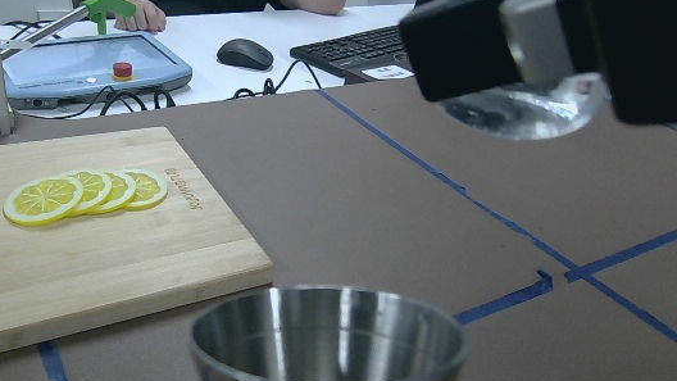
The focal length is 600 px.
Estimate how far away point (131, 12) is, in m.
1.169
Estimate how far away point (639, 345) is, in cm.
41.3
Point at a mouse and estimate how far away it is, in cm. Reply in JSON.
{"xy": [242, 53], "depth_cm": 109.6}
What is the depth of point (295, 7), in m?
1.516
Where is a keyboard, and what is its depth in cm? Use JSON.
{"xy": [376, 46], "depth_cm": 122.9}
